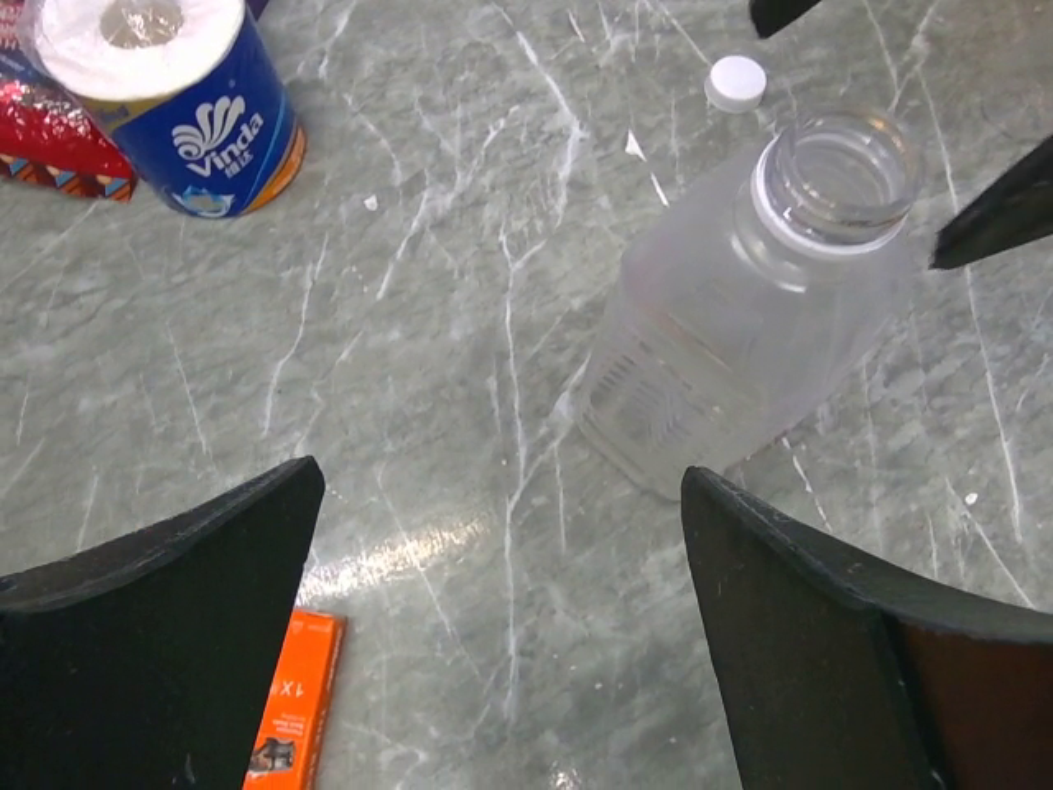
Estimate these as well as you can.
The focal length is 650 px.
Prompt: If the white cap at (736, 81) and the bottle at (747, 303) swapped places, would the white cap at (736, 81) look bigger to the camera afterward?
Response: yes

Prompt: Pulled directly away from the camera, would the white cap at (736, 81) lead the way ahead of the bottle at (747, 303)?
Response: yes

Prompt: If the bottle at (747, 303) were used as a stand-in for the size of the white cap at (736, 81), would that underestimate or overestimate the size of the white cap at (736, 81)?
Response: overestimate

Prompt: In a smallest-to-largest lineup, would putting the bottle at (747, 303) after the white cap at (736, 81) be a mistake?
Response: no

